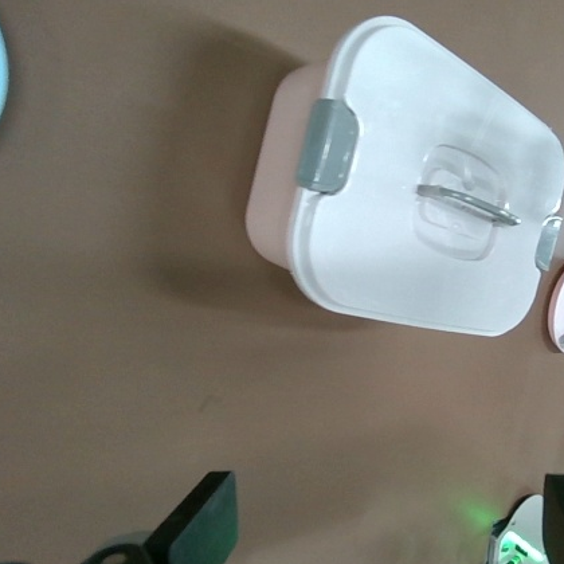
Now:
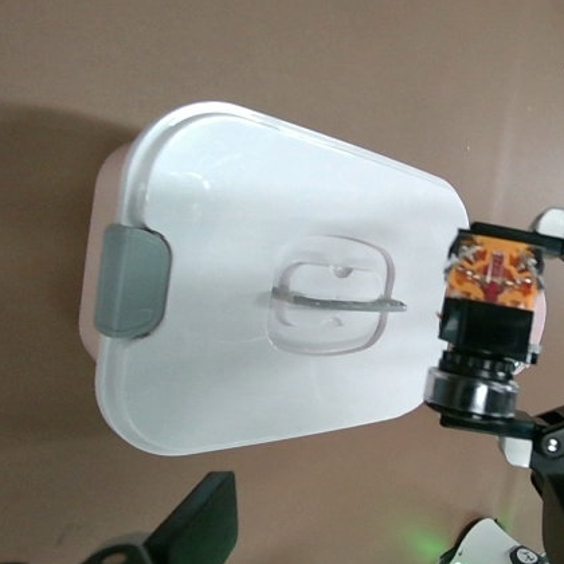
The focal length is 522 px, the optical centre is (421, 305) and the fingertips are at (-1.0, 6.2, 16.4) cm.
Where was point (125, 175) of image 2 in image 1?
[334, 61]
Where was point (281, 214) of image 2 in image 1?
[433, 121]
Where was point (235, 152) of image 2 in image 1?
[409, 59]
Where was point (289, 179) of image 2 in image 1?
[441, 93]
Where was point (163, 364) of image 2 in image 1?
[341, 224]
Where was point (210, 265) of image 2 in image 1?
[382, 149]
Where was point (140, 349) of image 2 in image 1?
[328, 205]
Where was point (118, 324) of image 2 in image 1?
[319, 177]
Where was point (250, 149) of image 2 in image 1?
[419, 60]
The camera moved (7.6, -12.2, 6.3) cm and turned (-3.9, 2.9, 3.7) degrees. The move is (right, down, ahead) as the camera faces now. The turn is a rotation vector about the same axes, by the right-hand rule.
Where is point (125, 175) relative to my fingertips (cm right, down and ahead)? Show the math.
Match in image 1: (334, 61)
Lens distortion: small
Without the rotation = (334, 61) rotated by (3.9, -2.9, -3.7) degrees = (285, 21)
Parallax in x = 285 − 125 = 160 px
Pixels from centre = 285 − 421 = -136 px
Depth = (focal length × move right − pixels from centre × move ahead) / parallax = (522 × 7.6 − (-136) × 6.3) / 160 = (3967.2 − (-856.8)) / 160 = 4824 / 160 = 30.1 cm
Right of the camera ≈ -17.2 cm
Down from the camera ≈ -7.6 cm
From the fingertips = (right, down, depth) − fingertips = (-17.2, -7.6, 30.1) − (-1.0, 6.2, 16.4) = (-16.2, -13.8, 13.7) cm
Would closing now pinch that exact spot? no
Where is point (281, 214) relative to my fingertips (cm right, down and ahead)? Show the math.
Match in image 1: (433, 121)
Lens distortion: small
Without the rotation = (433, 121) rotated by (3.9, -2.9, -3.7) degrees = (393, 80)
Parallax in y = 80 − 214 = -134 px
Pixels from centre = 80 − 305 = -225 px
Depth = (focal length × move down − pixels from centre × move ahead) / parallax = (522 × (-12.2) − (-225) × 6.3) / (-134) = (-6368.4 − (-1417.5)) / (-134) = -4950.9 / (-134) = 36.9 cm
Right of the camera = (x − centre x) × depth / focal length = (281 − 421) × 36.9 / 522 = -9.9 cm
Down from the camera = (y − centre y) × depth / focal length = (214 − 305) × 36.9 / 522 = -6.4 cm
From the fingertips = (right, down, depth) − fingertips = (-9.9, -6.4, 36.9) − (-1.0, 6.2, 16.4) = (-8.9, -12.6, 20.5) cm
Would closing now pinch that exact spot? no
